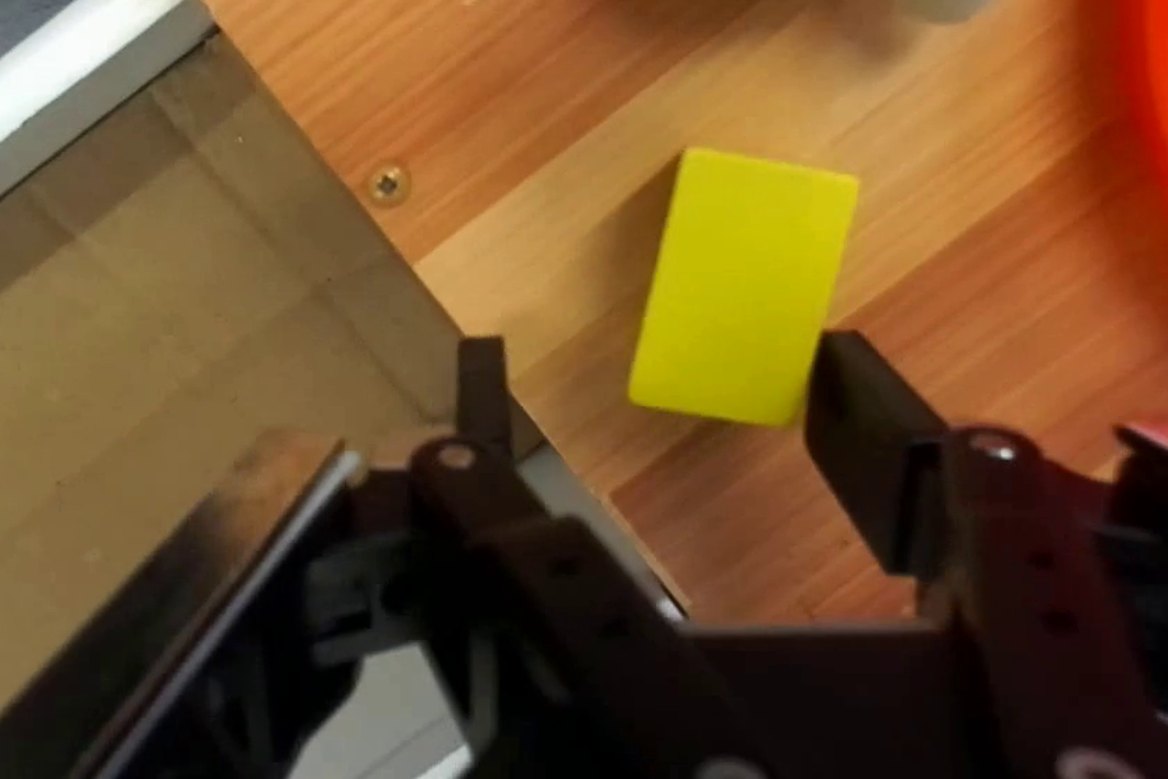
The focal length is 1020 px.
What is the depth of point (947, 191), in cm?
18.5
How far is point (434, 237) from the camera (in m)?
0.180
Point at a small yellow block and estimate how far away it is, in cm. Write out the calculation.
Position in the image: (757, 212)
Edges: (712, 416), (772, 161)
Span in the image = sqrt((772 - 712)^2 + (416 - 161)^2) = 262 px
Physical span ≈ 4.3 cm
Distance = focal length * physical span / span in the image = 1020 * 4.3 / 262 = 16.7 cm
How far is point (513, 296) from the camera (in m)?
0.182
